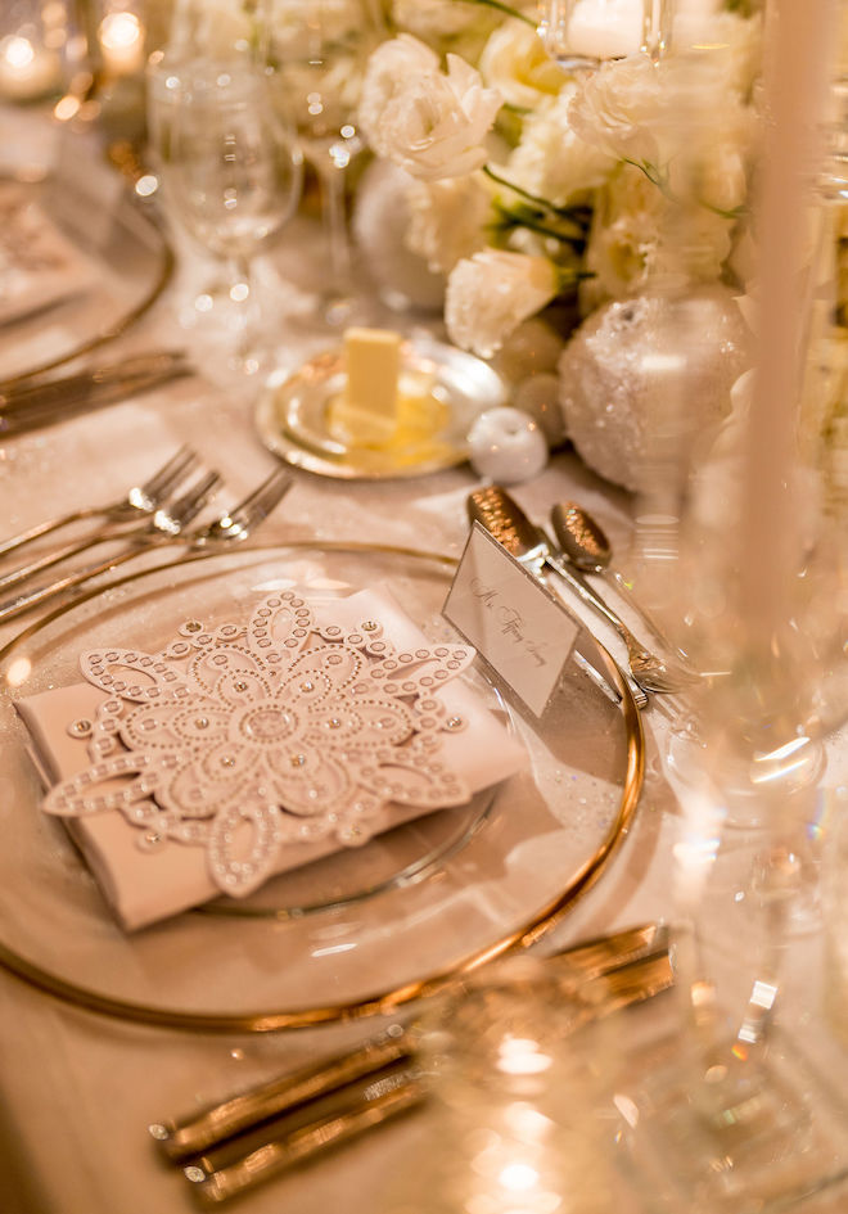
The longest visible dimension of the blush pink napkin at pixel <186, 863> is 182 millimeters.
The range from the camera to the wine glass at pixel <231, 180> is 1090 millimeters.
Based on the photo, the length of the wine glass at pixel <231, 180> is estimated at 197 millimeters.
The physical length of the white lace cutout snowflake at pixel <265, 735> comes to roughly 176 millimeters.
The span of the wine glass at pixel <231, 180> from edge to edge is 86 millimeters.
